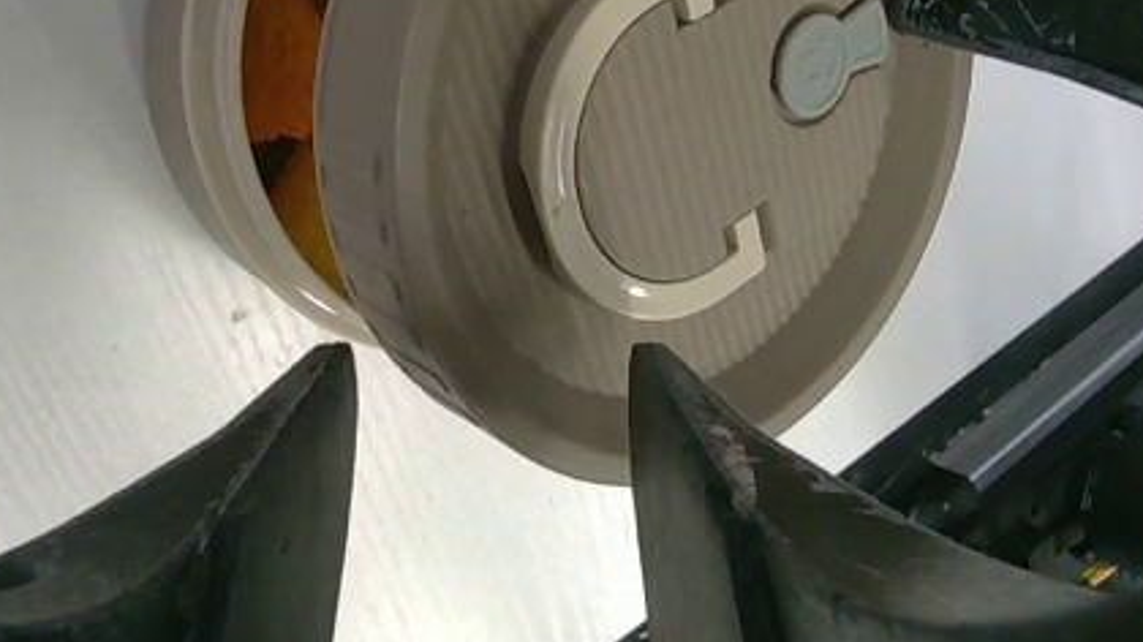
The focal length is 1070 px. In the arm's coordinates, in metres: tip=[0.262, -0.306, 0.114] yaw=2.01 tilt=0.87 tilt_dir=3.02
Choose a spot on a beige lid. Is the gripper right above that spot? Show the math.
Beige lid: at (624, 110)
Where the gripper would land: (486, 366)
Offset right in the image ≈ 0.016 m
Offset up in the image ≈ 0.036 m
Image right, in the arm's axes = (cos(yaw), sin(yaw)) = (cos(2.01), sin(2.01)) = (-0.425, 0.905)
Image up, in the arm's axes = (-sin(yaw), cos(yaw)) = (-0.905, -0.425)
Move = offset right × image right + offset up × image up = 0.016 × (-0.425, 0.905) + 0.036 × (-0.905, -0.425) = (-0.039, -0.001) m
Target = tip + move = (0.262, -0.306) + (-0.039, -0.001) = (0.223, -0.307) m
Distance to move = √((-0.039)² + (-0.001)²) = 0.039 m
Lined up (within 0.02 m)? 0.039 ≥ 0.02, so no
